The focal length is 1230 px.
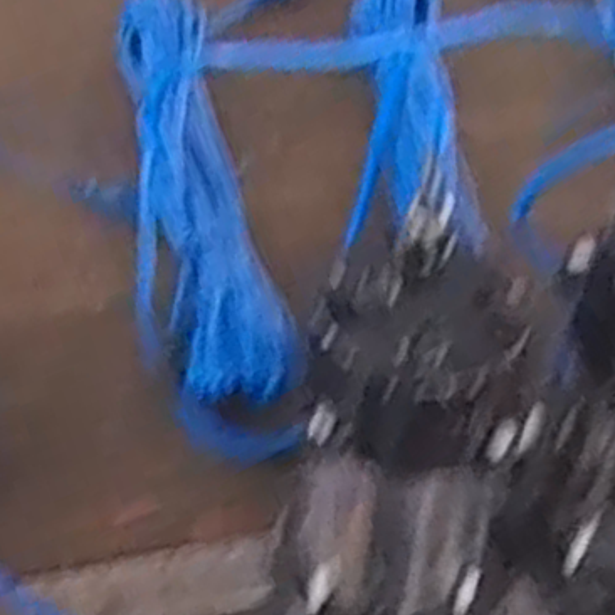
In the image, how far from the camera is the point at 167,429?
2.379ft

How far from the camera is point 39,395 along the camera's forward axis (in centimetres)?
73.8

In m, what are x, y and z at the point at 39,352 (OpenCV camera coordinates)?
(-0.168, 0.028, 0.763)

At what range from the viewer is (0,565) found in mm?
674

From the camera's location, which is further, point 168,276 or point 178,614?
point 168,276

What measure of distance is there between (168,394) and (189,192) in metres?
0.133

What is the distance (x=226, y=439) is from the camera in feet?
2.368

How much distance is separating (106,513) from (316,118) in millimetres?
329

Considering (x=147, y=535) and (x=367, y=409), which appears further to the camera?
(x=147, y=535)

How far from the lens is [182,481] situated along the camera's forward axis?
0.711m

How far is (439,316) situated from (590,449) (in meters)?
0.155

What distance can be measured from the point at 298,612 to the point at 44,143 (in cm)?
40.4

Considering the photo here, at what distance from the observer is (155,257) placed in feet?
2.478

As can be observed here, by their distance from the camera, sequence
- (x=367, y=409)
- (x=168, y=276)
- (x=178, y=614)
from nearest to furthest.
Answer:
1. (x=367, y=409)
2. (x=178, y=614)
3. (x=168, y=276)

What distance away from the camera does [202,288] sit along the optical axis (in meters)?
0.754

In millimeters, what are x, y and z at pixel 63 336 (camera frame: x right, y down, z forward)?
(-156, 19, 777)

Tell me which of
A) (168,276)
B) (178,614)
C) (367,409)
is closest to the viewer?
(367,409)

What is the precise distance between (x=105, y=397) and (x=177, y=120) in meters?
0.190

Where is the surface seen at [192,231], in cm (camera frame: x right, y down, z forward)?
(-7.2, -4.8, 76.9)

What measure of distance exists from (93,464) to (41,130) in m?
0.293

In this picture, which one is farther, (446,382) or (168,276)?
(168,276)

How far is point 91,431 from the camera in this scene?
724 millimetres

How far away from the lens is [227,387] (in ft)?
2.404
